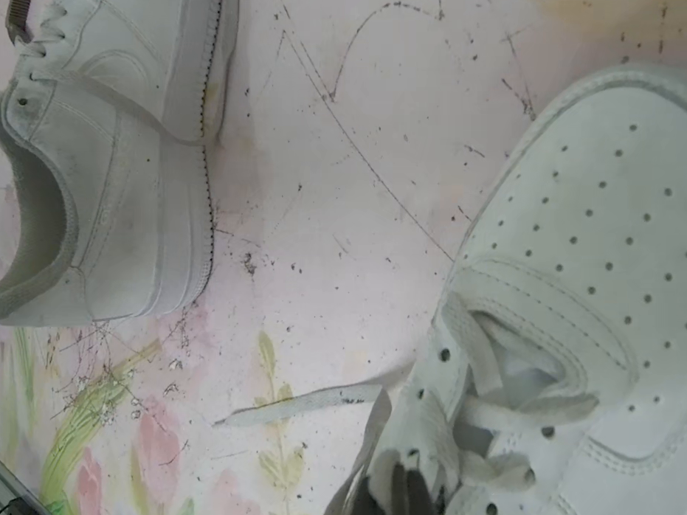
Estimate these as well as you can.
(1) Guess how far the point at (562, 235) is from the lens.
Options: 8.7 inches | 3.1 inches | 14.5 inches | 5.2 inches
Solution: 5.2 inches
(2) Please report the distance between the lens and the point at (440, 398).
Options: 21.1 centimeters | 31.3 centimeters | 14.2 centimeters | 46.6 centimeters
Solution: 14.2 centimeters
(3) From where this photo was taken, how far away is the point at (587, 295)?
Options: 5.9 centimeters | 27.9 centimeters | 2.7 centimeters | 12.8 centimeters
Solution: 12.8 centimeters
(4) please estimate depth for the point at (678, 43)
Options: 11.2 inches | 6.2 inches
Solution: 6.2 inches
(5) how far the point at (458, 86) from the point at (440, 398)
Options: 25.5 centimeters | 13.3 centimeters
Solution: 13.3 centimeters
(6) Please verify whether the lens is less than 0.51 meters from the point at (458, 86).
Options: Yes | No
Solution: Yes
